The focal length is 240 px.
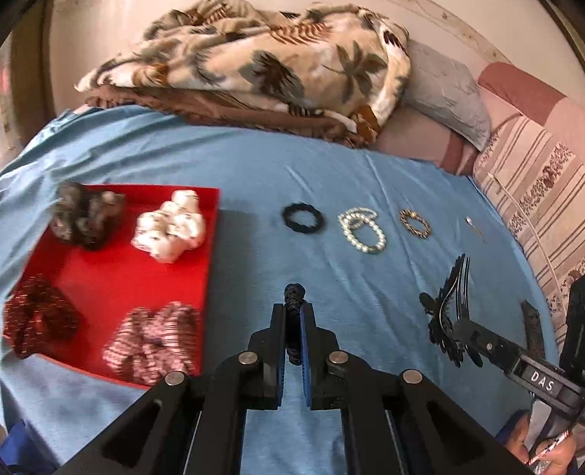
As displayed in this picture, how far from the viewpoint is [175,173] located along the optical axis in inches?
13.44

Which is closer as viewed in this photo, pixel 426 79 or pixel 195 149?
pixel 195 149

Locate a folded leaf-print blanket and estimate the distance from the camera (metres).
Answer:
(257, 67), 0.396 metres

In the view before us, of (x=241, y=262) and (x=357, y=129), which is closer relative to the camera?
(x=241, y=262)

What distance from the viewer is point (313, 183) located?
394 millimetres

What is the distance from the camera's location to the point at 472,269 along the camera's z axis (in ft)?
1.12

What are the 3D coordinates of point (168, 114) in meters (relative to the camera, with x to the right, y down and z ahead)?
(-0.289, -0.291, 0.447)

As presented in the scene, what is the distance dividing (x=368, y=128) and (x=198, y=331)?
569mm

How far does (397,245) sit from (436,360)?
18.1 centimetres

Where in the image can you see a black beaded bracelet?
(294, 295)

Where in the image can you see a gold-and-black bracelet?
(415, 224)

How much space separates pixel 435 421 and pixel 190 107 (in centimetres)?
62.3

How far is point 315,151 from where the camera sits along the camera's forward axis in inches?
18.87

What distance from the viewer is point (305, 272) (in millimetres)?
273

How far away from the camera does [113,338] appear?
139 millimetres

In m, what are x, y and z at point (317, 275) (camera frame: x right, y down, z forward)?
(0.029, 0.044, 0.273)

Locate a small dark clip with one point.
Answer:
(531,330)

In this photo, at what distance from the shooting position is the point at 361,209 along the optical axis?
1.223 feet

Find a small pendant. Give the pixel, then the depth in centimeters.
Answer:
[471, 224], 44.4 centimeters

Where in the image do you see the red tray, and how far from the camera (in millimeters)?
[102, 268], 202 millimeters

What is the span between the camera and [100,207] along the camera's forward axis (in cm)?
21.1

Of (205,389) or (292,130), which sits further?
(292,130)

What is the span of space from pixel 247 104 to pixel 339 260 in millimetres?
407
